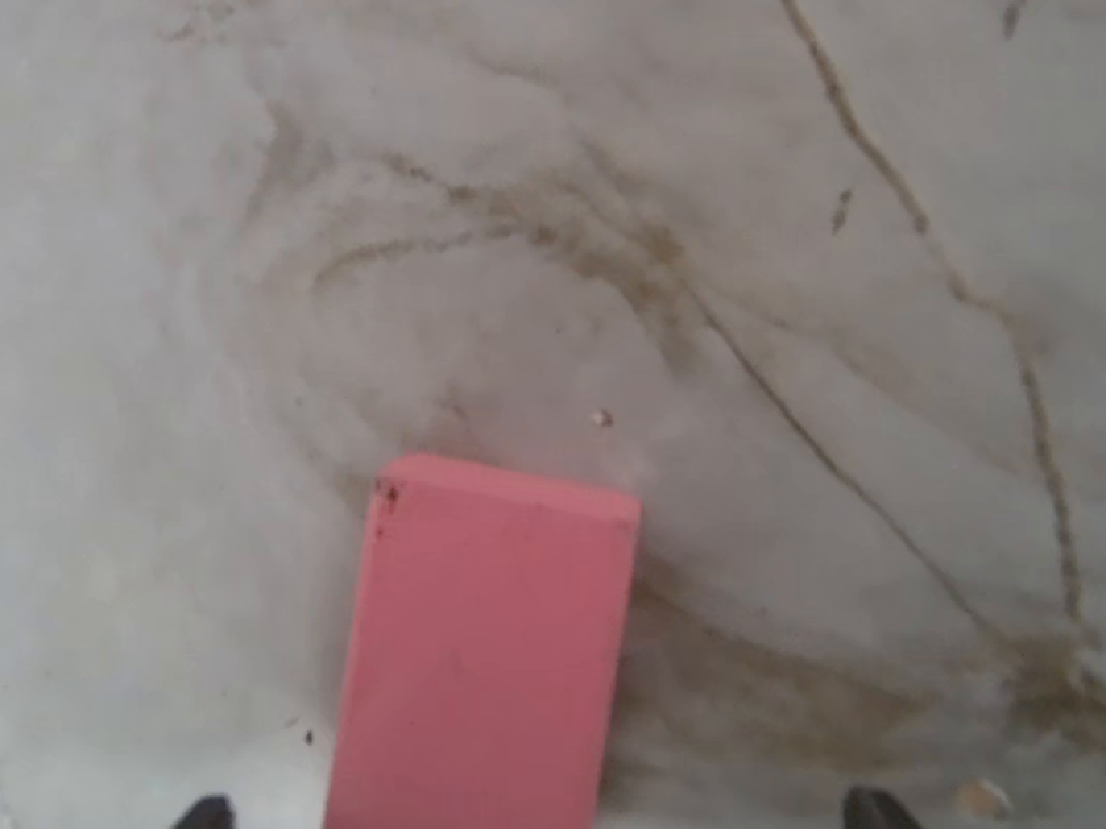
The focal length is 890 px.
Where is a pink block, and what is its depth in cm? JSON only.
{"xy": [462, 783], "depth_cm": 9.3}
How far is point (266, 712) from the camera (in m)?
0.11
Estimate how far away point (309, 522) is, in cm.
11.0
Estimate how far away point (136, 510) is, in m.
0.11
